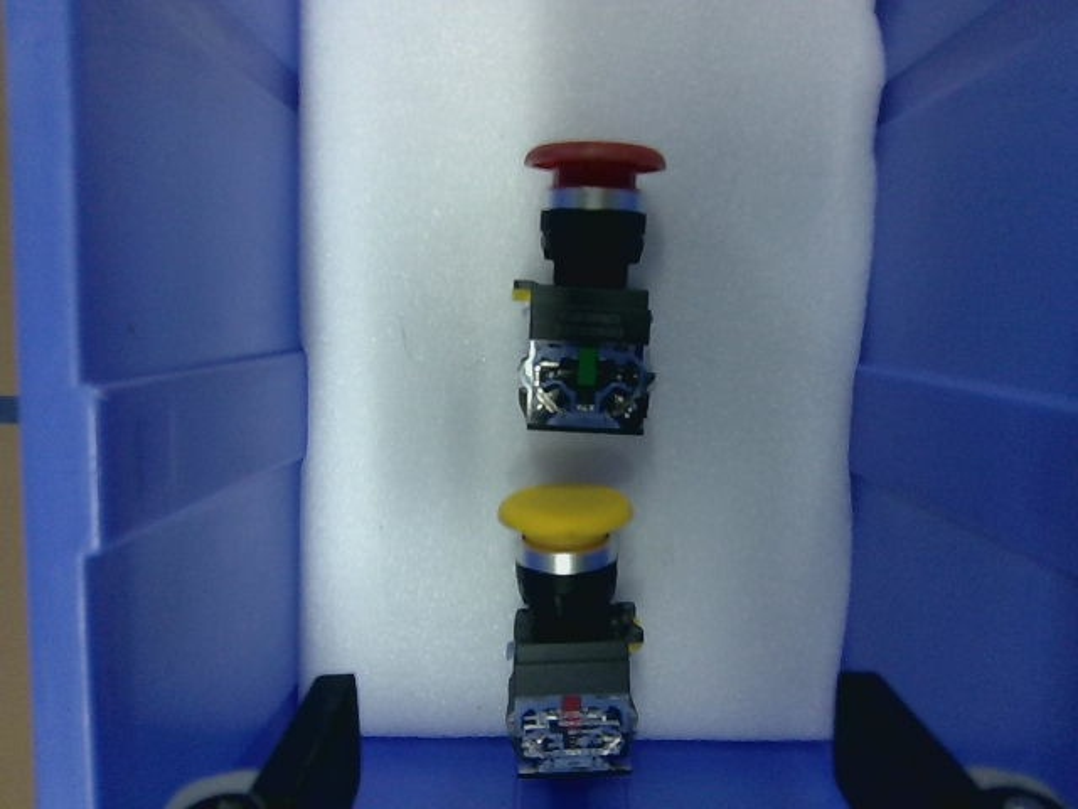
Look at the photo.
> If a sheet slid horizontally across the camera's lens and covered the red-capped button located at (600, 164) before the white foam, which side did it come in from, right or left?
Right
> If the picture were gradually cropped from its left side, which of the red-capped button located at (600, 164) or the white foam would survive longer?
The red-capped button
